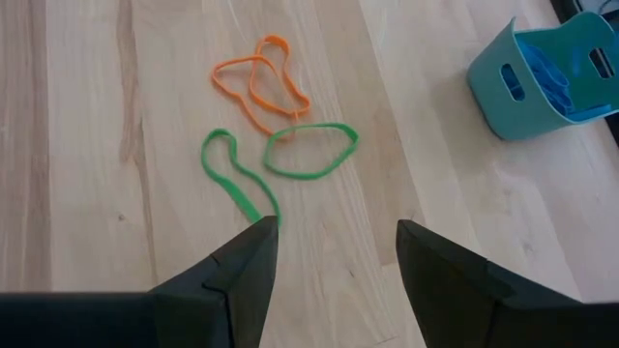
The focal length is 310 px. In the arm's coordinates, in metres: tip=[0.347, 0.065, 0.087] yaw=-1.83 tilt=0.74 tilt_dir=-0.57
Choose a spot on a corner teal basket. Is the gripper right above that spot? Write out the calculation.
Corner teal basket: at (520, 119)
Where the gripper would land: (287, 253)
Gap right in the image ≈ 0.194 m
Gap up in the image ≈ 0.114 m
Image right, in the arm's axes = (cos(yaw), sin(yaw)) = (cos(-1.83), sin(-1.83)) = (-0.256, -0.967)
Image up, in the arm's axes = (-sin(yaw), cos(yaw)) = (0.967, -0.256)
Move = gap right × image right + gap up × image up = 0.194 × (-0.256, -0.967) + 0.114 × (0.967, -0.256) = (0.061, -0.217) m
Goal = tip + move = (0.347, 0.065) + (0.061, -0.217) = (0.408, -0.152) m
Length of the move = √(0.061² + (-0.217)²) = 0.225 m
Lined up (within 0.02 m)? 0.225 ≥ 0.02, so no
